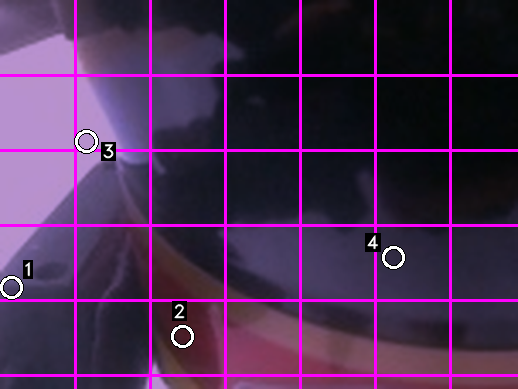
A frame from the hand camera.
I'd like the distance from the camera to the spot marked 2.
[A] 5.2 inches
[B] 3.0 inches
[B] 3.0 inches
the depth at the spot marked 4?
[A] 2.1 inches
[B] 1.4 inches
[A] 2.1 inches
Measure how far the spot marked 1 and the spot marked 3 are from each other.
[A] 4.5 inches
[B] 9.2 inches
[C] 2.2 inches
[B] 9.2 inches
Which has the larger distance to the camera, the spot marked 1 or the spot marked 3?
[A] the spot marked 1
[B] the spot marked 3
[B] the spot marked 3
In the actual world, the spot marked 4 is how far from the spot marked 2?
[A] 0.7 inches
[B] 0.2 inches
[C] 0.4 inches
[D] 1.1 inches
[D] 1.1 inches
